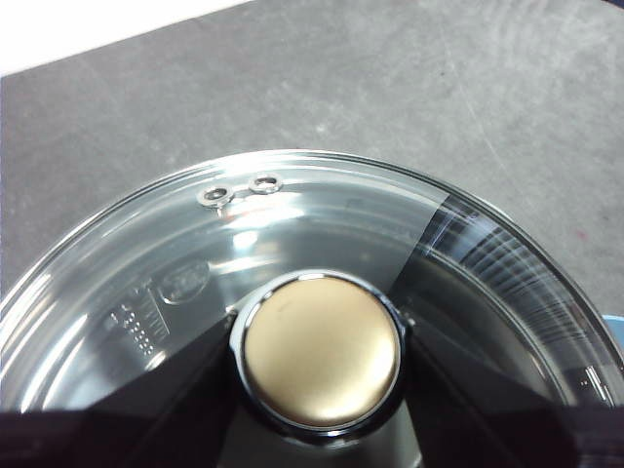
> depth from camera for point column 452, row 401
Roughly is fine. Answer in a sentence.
Point column 452, row 401 sits 4 in from the camera.
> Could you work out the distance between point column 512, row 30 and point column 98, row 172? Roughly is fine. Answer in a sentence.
The distance of point column 512, row 30 from point column 98, row 172 is about 22 in.
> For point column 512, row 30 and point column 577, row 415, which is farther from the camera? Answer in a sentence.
In terms of distance to the camera, between point column 512, row 30 and point column 577, row 415 the larger belongs to point column 512, row 30.
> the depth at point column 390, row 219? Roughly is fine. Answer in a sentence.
From where the picture was taken, point column 390, row 219 is about 7 in away.
